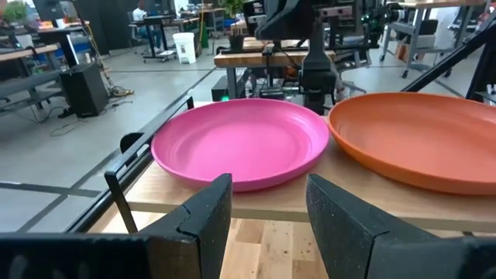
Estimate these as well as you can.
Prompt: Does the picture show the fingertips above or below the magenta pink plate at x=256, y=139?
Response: Below.

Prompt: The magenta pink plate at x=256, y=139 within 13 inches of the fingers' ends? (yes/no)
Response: Yes.

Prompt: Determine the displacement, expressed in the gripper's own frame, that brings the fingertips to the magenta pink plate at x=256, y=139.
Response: 0.1 inches left, then 1.8 inches down, then 7.6 inches forward.

